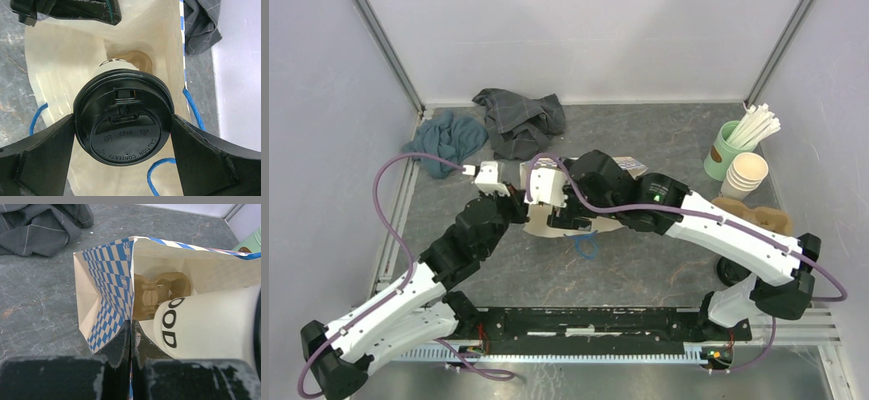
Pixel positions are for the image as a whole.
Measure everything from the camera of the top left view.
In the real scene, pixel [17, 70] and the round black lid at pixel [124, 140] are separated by 0.31 meters, point to point.
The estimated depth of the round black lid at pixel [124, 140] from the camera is 0.14 meters.
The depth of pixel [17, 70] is 0.34 meters.
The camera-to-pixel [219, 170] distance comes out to 0.07 meters.
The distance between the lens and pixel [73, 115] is 0.14 meters.
